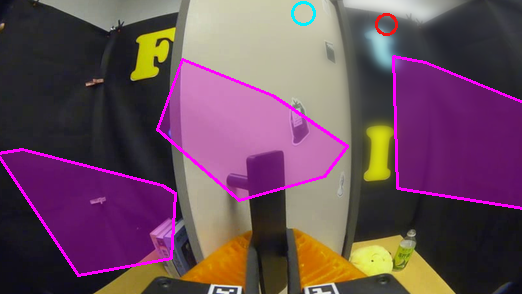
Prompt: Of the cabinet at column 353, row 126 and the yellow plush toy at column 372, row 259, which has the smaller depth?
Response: The cabinet

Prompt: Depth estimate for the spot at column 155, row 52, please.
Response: Approx. 88.4 centimetres

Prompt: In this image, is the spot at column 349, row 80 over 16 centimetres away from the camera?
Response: Yes

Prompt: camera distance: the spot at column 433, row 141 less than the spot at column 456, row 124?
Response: No

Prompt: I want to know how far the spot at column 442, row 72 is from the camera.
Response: Approx. 69.2 centimetres

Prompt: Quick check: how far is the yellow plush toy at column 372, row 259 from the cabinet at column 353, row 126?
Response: Approx. 47.3 centimetres

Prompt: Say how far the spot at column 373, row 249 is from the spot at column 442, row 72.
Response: Approx. 97.6 centimetres

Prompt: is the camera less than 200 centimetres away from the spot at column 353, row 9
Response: Yes

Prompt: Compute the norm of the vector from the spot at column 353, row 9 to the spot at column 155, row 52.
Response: Approx. 105.3 centimetres

